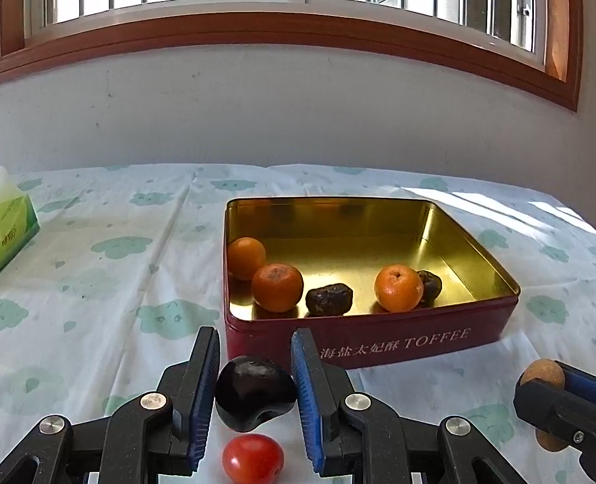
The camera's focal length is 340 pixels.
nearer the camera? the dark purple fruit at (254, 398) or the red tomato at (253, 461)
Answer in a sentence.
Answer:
I'd say the dark purple fruit.
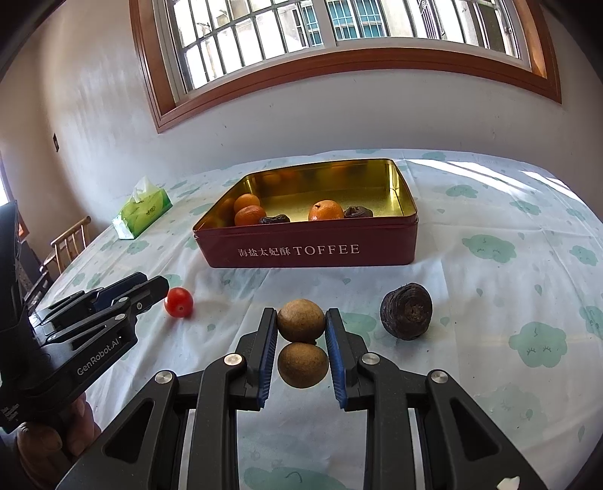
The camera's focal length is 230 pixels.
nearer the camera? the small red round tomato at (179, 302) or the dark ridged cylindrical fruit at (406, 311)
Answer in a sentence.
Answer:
I'd say the dark ridged cylindrical fruit.
